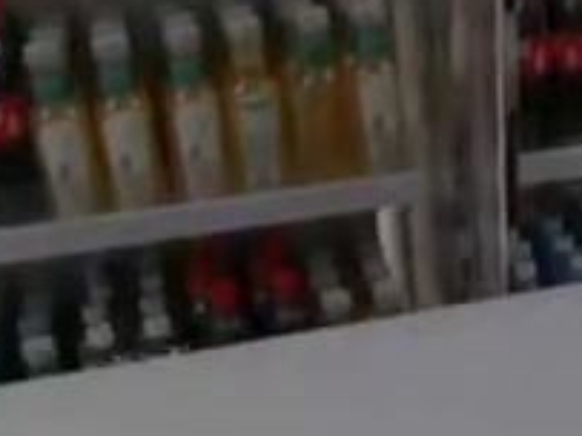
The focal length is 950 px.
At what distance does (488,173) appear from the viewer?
1033 mm

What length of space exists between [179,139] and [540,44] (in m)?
0.438

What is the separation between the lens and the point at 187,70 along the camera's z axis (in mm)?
1073

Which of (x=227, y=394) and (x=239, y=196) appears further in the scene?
(x=239, y=196)

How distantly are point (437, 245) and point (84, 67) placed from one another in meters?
0.450

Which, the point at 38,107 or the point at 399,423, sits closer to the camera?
the point at 399,423

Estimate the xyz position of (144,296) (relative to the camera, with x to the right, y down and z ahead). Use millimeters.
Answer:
(-180, 101, 1205)

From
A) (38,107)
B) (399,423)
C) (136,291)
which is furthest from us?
(136,291)

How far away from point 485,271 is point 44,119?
0.516 m

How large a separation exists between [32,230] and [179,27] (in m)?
0.275

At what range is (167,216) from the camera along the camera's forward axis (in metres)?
1.084

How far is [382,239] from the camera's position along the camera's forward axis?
1359 millimetres

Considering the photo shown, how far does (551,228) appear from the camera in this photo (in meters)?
1.315

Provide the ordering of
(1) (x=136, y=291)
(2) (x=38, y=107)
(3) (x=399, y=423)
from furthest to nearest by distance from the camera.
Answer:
(1) (x=136, y=291)
(2) (x=38, y=107)
(3) (x=399, y=423)

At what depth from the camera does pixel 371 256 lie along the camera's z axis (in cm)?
127.4

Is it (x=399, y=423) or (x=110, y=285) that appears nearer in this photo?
(x=399, y=423)

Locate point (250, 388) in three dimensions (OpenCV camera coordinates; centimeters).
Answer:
(-2.2, 10.0, 55.1)

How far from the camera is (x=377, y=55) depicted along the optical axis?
110.2cm

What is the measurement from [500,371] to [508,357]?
0.017 metres

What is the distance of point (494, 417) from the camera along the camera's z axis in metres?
0.497

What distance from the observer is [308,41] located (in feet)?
3.584

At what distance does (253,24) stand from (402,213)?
0.402 metres

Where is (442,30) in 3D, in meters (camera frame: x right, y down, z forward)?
(0.163, -0.197, 1.011)
